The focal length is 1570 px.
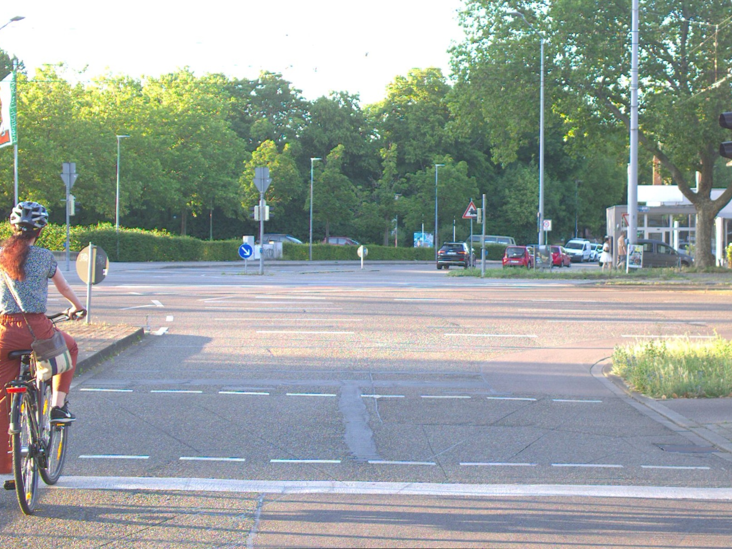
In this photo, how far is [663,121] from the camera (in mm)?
65991

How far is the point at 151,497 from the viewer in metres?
9.62

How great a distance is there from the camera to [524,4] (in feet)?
217

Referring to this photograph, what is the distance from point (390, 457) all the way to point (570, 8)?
54246 millimetres

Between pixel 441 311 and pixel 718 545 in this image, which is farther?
pixel 441 311

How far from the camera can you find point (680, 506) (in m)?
9.77

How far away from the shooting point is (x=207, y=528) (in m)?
8.72

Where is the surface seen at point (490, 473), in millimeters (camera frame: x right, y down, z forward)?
(884, 1402, 11118)

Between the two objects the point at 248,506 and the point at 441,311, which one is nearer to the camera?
the point at 248,506

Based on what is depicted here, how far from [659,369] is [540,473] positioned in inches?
251

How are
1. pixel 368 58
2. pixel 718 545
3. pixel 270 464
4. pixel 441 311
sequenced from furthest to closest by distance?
pixel 368 58, pixel 441 311, pixel 270 464, pixel 718 545

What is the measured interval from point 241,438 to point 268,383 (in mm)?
4219

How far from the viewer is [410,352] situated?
22.0 m

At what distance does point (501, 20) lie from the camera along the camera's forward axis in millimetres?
68330

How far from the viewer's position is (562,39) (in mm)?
64842

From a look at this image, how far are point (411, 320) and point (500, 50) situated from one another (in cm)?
4358

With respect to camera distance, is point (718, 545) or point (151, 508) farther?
point (151, 508)

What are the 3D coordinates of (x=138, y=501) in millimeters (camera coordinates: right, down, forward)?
(-1379, 1367, 9513)

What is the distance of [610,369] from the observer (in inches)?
784

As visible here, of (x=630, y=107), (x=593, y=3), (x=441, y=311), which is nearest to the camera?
(x=441, y=311)

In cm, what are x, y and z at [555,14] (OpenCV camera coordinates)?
(776, -1057, 6414)

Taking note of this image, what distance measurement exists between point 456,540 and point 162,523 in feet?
5.50

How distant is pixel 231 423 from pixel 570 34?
2113 inches
